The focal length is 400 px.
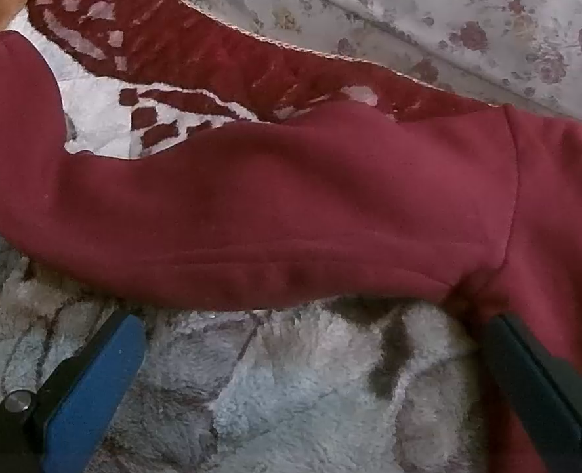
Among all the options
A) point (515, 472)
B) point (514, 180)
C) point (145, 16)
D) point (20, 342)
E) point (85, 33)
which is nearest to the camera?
point (515, 472)

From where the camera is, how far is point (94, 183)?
23.5 centimetres

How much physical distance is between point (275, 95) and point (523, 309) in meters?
0.244

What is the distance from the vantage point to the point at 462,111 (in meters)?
0.290

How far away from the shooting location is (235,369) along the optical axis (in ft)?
0.501

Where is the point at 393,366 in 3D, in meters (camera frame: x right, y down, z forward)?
(0.040, 0.052, 0.151)

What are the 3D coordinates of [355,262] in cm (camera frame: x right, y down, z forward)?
(2.5, 1.0, 15.2)

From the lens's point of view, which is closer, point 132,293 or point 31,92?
point 132,293

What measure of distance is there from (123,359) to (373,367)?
94 mm

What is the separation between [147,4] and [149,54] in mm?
60

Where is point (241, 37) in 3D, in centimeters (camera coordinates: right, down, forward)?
(-5.0, -18.8, 34.8)

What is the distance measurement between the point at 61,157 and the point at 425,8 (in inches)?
12.43

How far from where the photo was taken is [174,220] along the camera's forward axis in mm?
191

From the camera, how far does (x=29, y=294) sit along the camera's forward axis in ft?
0.614

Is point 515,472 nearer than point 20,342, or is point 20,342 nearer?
point 515,472

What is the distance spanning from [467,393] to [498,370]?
0.159 ft

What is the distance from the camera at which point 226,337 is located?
158 mm

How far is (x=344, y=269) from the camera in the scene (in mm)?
151

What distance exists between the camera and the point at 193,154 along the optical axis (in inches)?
9.05

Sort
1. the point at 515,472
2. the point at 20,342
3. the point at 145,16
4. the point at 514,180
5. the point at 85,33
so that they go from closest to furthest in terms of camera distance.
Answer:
the point at 515,472
the point at 20,342
the point at 514,180
the point at 85,33
the point at 145,16

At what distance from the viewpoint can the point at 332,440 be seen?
133mm

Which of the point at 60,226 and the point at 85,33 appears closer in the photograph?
the point at 60,226

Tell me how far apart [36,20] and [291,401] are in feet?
1.128
